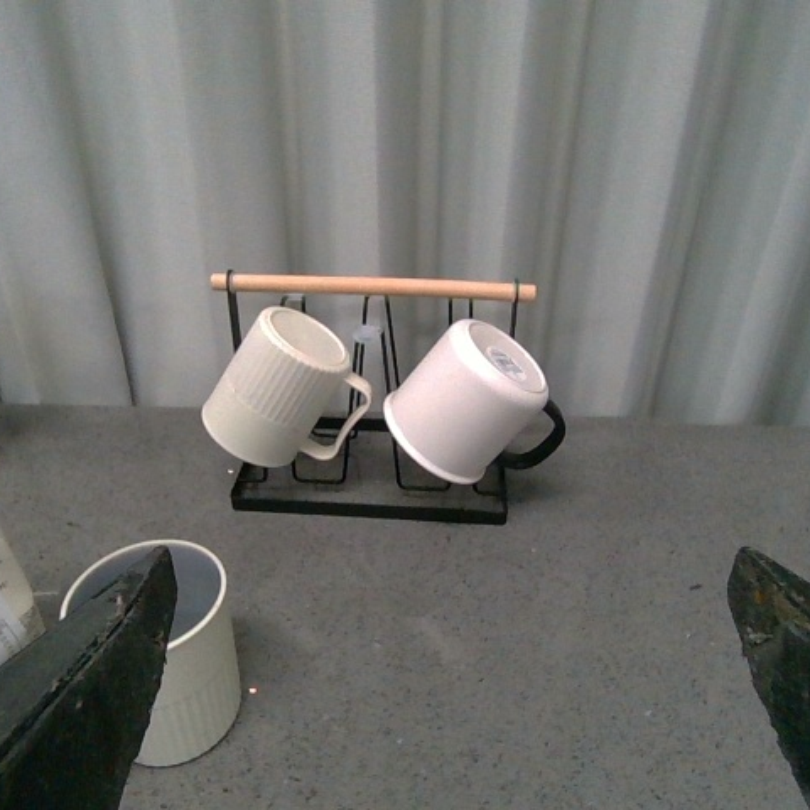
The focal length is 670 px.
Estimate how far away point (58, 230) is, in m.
0.60
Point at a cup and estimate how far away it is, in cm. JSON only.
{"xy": [287, 370], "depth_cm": 46.3}
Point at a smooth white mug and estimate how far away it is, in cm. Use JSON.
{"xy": [478, 387], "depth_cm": 44.6}
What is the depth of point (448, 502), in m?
0.56
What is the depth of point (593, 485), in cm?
58.5
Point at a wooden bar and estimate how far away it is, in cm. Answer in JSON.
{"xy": [245, 282], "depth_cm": 52.0}
